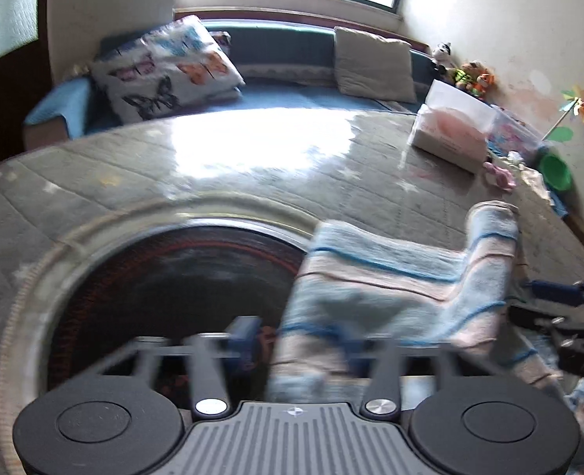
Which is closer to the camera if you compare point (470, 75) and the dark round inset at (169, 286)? the dark round inset at (169, 286)
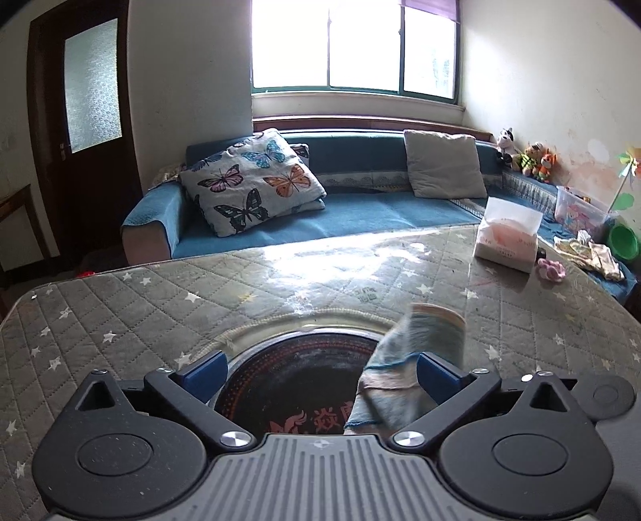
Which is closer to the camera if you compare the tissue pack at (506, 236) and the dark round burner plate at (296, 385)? the dark round burner plate
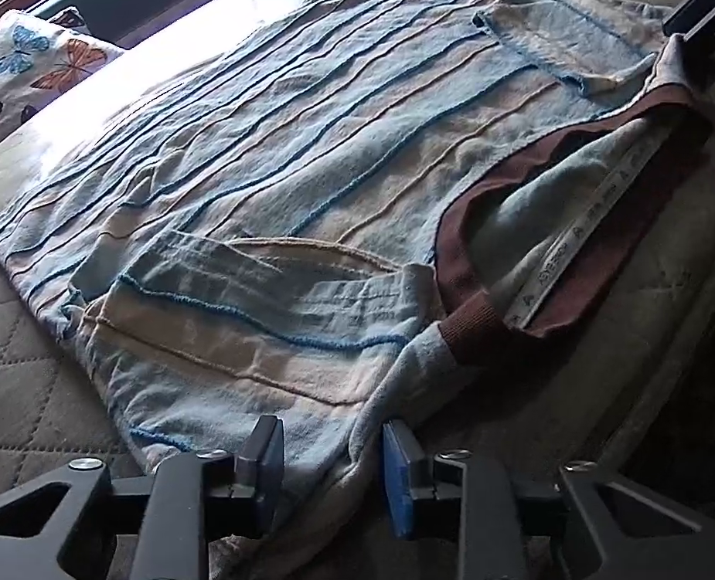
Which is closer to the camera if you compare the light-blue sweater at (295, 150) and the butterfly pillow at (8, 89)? the light-blue sweater
